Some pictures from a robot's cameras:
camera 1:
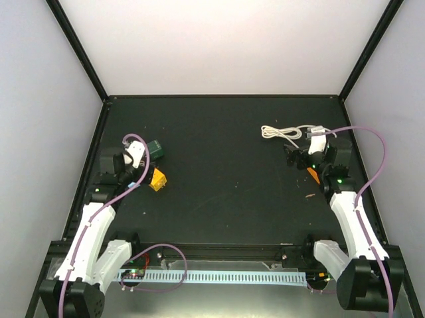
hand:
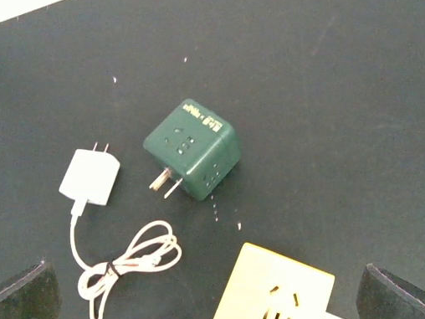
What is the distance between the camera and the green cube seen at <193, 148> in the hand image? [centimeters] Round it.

Along the camera's viewing axis, the green cube seen at <193, 148> in the hand image is 25 cm out.

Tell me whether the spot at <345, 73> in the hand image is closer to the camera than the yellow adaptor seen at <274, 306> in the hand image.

no

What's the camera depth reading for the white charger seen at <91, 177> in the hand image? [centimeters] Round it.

Seen from the camera, the white charger seen at <91, 177> in the hand image lies at a depth of 30 cm.

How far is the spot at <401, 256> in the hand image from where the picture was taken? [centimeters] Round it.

Relative to the camera, the spot at <401, 256> in the hand image sits at a depth of 24 cm.

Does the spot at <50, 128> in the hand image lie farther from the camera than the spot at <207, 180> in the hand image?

yes

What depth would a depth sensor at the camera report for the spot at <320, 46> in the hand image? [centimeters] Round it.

Along the camera's viewing axis, the spot at <320, 46> in the hand image is 35 cm out.

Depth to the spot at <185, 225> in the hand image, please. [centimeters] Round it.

The camera sees the spot at <185, 225> in the hand image at a depth of 28 cm.

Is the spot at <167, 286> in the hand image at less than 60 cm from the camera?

yes

